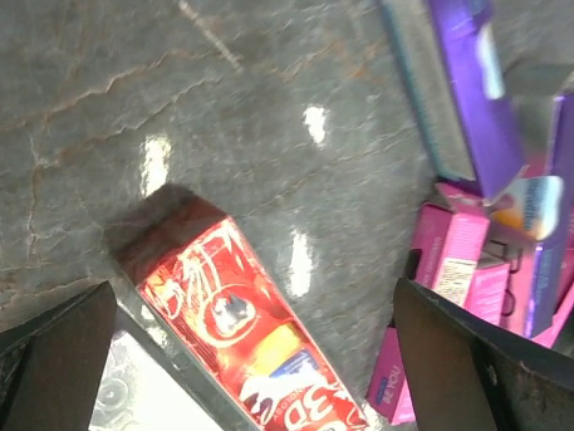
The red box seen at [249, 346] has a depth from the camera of 0.260 meters.
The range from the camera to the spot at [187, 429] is 0.252 meters.
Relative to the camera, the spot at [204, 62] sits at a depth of 0.249 meters.
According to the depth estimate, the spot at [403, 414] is 0.358 meters from the camera.
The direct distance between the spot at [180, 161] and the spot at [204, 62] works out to 0.052 meters.
